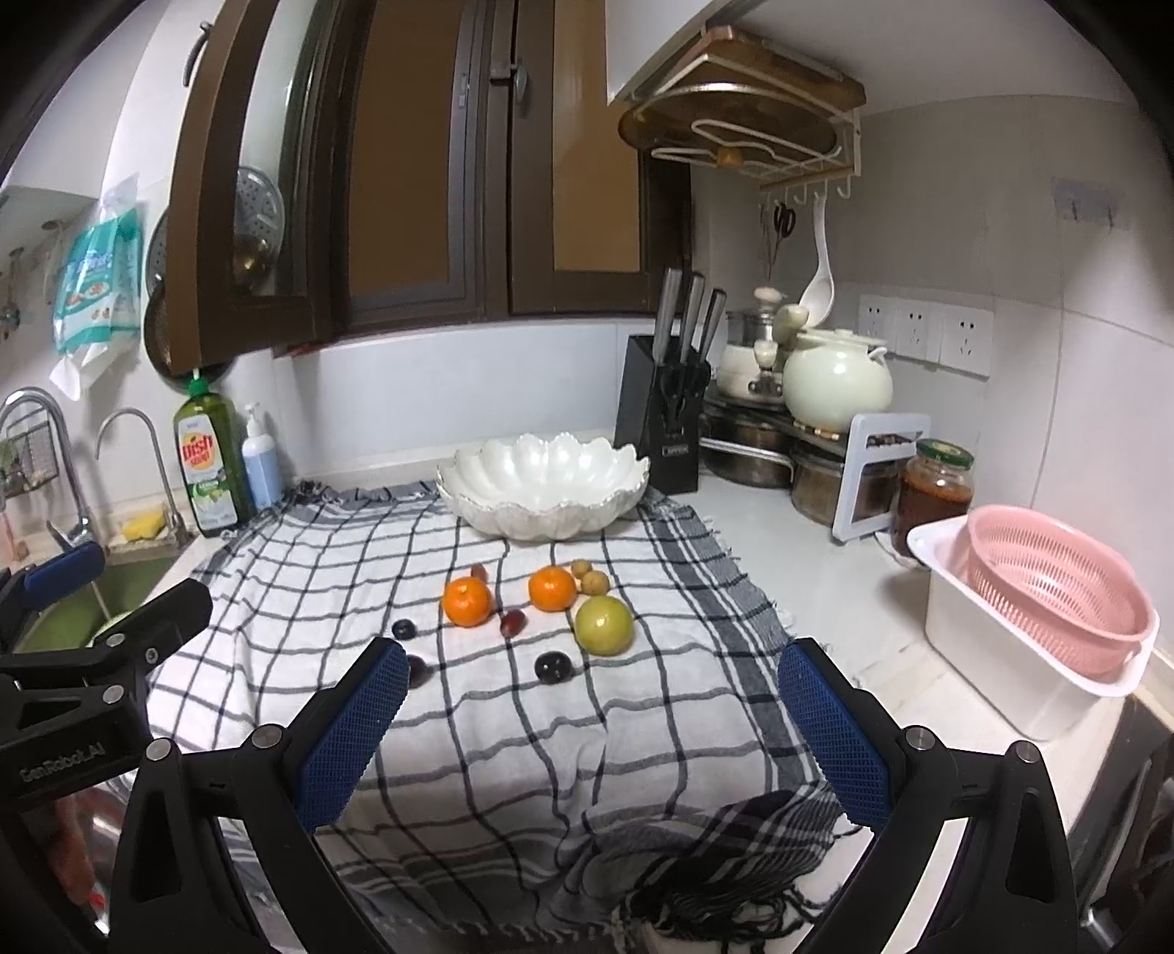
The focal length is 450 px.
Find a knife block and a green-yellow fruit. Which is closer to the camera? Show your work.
Knife block: at (662, 432), depth ≈ 64.5 cm
Green-yellow fruit: at (605, 630), depth ≈ 34.9 cm
Comparison: 34.9 < 64.5
Answer: green-yellow fruit
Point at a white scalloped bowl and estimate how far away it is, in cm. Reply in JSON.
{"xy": [527, 488], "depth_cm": 68.4}
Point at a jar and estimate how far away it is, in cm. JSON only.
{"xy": [935, 492], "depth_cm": 42.7}
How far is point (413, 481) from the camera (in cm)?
72.0
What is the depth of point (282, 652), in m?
0.341
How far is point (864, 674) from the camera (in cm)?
32.1
